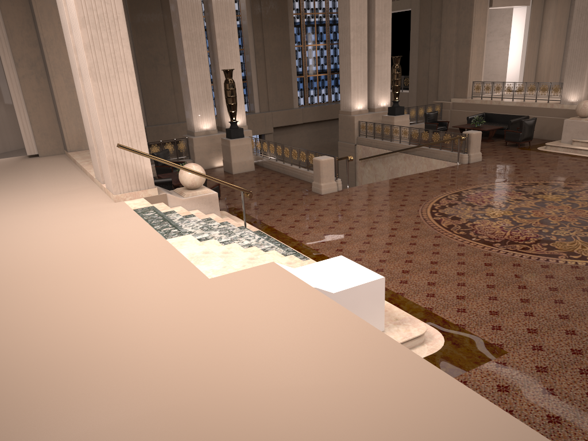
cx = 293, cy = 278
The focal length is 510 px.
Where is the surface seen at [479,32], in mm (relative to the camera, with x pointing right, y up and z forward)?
(6810, 9023, 18545)

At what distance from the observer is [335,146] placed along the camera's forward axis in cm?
2617

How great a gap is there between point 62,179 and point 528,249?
909cm

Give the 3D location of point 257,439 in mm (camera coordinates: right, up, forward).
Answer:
(-219, -968, 3041)

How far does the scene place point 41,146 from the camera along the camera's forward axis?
43.9 ft

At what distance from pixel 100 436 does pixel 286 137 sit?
75.0 feet

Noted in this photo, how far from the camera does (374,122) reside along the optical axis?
18052 mm

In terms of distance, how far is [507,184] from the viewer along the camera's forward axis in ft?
38.5

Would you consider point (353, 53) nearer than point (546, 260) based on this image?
No

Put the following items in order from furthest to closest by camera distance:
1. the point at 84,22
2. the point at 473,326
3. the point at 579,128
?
the point at 579,128 → the point at 84,22 → the point at 473,326

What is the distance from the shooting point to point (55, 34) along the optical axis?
12134 mm

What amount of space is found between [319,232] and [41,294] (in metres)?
5.34

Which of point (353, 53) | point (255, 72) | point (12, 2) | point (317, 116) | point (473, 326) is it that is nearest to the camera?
point (473, 326)

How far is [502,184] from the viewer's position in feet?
38.6

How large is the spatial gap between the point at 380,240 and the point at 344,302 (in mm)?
3809

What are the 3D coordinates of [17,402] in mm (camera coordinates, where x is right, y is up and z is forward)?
(-1928, -866, 3528)

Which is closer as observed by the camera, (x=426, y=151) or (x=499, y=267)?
(x=499, y=267)

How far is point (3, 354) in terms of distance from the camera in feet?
13.6

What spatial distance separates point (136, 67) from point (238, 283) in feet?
59.3

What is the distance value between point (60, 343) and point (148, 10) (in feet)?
62.9

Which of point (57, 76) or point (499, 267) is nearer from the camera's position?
point (499, 267)

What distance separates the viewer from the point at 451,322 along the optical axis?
6082mm

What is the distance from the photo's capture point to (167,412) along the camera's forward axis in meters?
3.33
